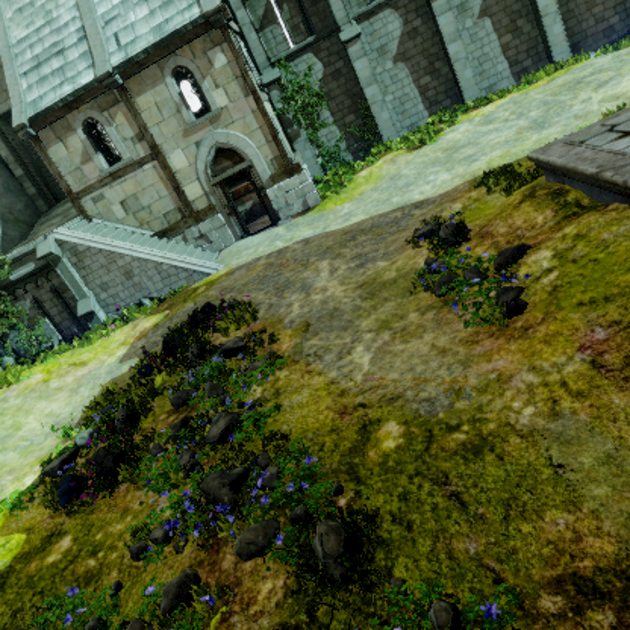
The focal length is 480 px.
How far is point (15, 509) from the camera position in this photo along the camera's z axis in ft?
27.5

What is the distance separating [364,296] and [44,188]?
66.2 feet

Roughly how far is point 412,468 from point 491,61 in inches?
816

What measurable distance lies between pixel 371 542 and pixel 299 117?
19407 millimetres

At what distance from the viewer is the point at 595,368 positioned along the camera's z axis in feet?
17.9

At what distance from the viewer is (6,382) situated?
13.9 m

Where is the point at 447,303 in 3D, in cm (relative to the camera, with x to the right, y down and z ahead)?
(219, -21, 824)

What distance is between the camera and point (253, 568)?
206 inches

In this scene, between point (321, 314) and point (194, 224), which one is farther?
point (194, 224)

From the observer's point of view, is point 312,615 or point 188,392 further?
point 188,392

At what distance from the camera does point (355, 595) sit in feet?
14.6

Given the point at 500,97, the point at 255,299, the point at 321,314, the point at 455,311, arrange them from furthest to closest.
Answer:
the point at 500,97, the point at 255,299, the point at 321,314, the point at 455,311

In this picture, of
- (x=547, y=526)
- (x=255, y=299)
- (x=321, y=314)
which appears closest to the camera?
(x=547, y=526)

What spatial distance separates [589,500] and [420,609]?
172 centimetres

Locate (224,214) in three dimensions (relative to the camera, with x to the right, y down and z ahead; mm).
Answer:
(-3604, -4018, 18906)

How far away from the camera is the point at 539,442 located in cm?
508

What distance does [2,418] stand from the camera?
40.6 ft

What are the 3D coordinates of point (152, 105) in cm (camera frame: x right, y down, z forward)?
(-598, -770, 1719)

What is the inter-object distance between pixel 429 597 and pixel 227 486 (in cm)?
296

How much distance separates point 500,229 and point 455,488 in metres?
5.71

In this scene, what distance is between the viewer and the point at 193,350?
35.0ft

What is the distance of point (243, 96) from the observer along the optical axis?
17.2 meters

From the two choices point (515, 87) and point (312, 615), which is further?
point (515, 87)
